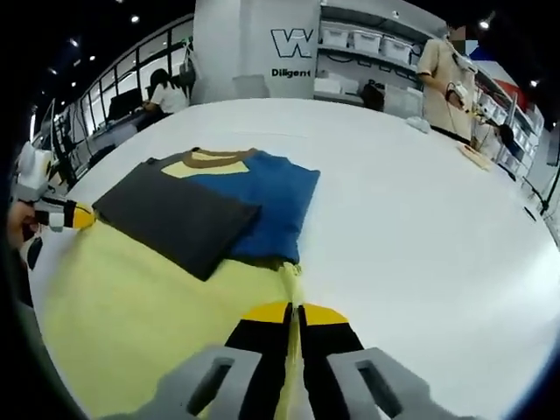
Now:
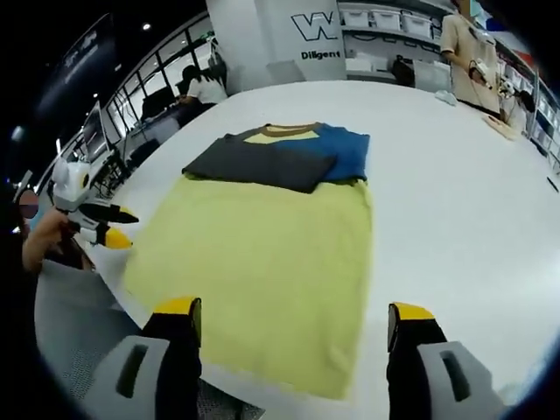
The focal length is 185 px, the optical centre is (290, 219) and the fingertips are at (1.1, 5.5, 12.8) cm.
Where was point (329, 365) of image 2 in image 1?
out of view
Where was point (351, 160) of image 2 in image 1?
[282, 218]
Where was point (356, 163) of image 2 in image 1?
[289, 224]
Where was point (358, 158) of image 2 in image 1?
[294, 213]
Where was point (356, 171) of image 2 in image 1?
[285, 243]
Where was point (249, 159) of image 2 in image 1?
[153, 202]
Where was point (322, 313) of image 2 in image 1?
out of view
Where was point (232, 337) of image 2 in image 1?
out of view
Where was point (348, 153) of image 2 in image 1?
[281, 203]
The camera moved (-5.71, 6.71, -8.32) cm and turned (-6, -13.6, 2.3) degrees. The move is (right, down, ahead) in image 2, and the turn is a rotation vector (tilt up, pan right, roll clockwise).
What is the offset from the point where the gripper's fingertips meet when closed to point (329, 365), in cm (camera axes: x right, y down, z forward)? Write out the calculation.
Match in image 1: out of view, so can't triangulate
Estimated depth ≈ 11.0 cm
Right of the camera ≈ 3.1 cm
Down from the camera ≈ 11.5 cm
From the fingertips = (right, down, depth) - fingertips = (3.1, 11.5, 11.0) - (1.1, 5.5, 12.8) = (2.0, 6.0, -1.8) cm
Between the fingers? no
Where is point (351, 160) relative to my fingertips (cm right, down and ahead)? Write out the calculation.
Match in image 1: (282, 218)
Lens distortion: too large to triangulate
Estimated depth ≈ 25.0 cm
Right of the camera ≈ 8.9 cm
Down from the camera ≈ -8.6 cm
From the fingertips = (right, down, depth) - fingertips = (8.9, -8.6, 25.0) - (1.1, 5.5, 12.8) = (7.8, -14.1, 12.2) cm
Between the fingers? no
